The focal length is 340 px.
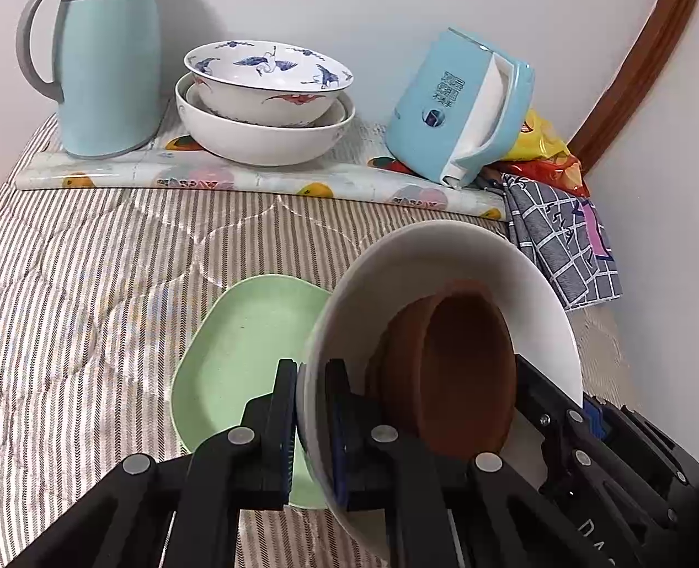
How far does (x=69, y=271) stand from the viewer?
21.1cm

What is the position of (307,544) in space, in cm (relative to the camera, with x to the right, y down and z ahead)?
(-2.2, 17.6, 17.8)

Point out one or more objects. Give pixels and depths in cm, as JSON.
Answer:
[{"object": "pale green squarish plate", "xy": [238, 341], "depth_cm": 22.4}, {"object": "striped quilted bed", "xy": [95, 286], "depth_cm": 21.6}, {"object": "matte brown bowl", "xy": [458, 368], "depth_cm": 12.8}]

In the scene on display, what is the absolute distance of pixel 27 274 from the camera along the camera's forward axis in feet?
0.629

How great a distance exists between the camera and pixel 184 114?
0.852ft

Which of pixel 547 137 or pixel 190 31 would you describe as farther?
pixel 547 137

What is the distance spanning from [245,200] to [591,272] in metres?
0.505

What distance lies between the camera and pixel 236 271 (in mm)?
269

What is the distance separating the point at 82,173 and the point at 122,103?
8.1cm

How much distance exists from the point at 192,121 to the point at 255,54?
0.526 ft

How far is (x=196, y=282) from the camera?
0.252m

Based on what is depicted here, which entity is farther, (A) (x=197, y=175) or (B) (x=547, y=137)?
(B) (x=547, y=137)

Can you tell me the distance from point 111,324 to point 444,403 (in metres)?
0.231

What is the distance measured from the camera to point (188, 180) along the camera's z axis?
0.282m

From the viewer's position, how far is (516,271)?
0.133 metres

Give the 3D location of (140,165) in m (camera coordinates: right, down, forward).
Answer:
(-0.196, -0.114, 0.264)

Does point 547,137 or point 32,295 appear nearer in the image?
point 32,295

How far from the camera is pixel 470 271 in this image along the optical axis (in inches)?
5.42
